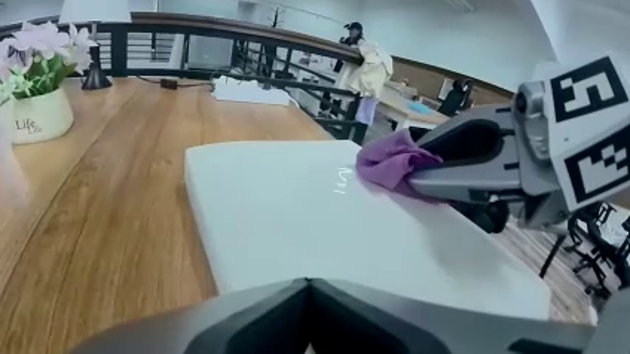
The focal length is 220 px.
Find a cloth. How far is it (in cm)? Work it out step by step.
Pixel: (390, 161)
Edges: (383, 187), (411, 138)
Size in the image = sqrt((411 - 383)^2 + (187 - 138)^2) = 56 px
Physical size ≈ 5.6 cm
Distance from the camera = focal length * physical size / size in the image = 220 * 5.6 / 56 = 22.0 cm
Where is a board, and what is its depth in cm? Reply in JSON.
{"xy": [309, 216], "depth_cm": 16.4}
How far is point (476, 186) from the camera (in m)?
0.155
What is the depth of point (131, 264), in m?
0.154
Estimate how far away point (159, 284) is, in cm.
14.9
